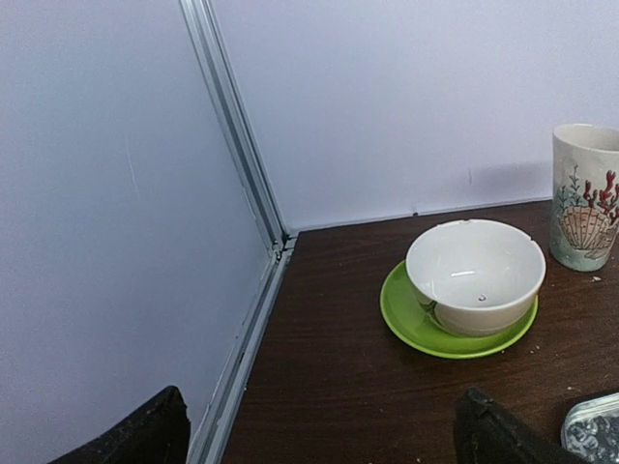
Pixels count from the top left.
Seen from the wrist camera, if a straight sideways move brings the gripper against the shell-pattern mug, which side of the shell-pattern mug, right or left, gets touched? Left
If the gripper slid straight sideways into the shell-pattern mug, which side of the shell-pattern mug, as the camera sees it, would take the hit, left or right? Left
Does moving the green saucer at 413,326 to the image centre require increasing its x-coordinate? No
